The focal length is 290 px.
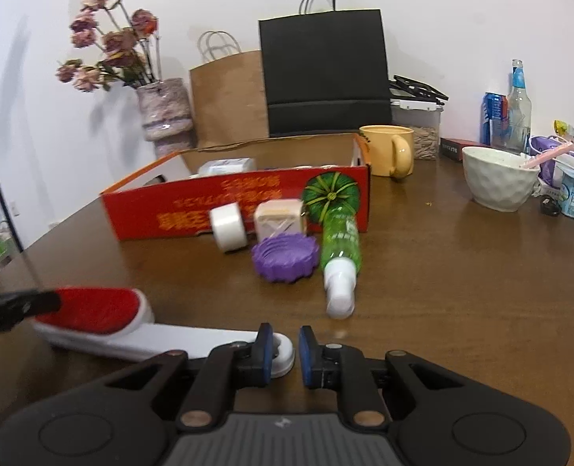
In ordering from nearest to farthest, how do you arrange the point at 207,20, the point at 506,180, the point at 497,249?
the point at 497,249
the point at 506,180
the point at 207,20

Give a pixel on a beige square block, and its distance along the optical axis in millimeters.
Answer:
[279, 217], 268 millimeters

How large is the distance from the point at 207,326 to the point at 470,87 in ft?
2.41

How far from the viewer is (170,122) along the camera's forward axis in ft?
2.11

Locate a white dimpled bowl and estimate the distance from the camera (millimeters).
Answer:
(497, 183), 296 millimeters

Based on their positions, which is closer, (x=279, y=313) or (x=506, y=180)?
(x=279, y=313)

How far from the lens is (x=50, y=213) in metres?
1.06

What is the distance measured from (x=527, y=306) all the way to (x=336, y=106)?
49.6cm

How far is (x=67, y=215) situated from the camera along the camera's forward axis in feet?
3.40

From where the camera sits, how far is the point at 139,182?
1.320 ft

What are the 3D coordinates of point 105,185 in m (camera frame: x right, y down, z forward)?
(-0.652, -0.186, 0.914)

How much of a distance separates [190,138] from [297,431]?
2.489ft

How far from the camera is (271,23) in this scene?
0.50 m

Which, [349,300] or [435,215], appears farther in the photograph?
[435,215]

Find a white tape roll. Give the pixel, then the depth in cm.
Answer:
[228,225], 26.8 cm

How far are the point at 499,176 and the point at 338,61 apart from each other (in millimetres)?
376

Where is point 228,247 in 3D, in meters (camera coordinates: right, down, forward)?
(-0.056, 0.013, 0.278)

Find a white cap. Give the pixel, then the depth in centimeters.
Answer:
(340,285), 19.3 centimeters

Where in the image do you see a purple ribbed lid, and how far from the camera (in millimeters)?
(285,260), 232 millimeters

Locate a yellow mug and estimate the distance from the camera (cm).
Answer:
[388,149], 43.9 cm

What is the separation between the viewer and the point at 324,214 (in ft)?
0.96

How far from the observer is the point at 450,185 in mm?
418

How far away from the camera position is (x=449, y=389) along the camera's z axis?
5.8 centimetres
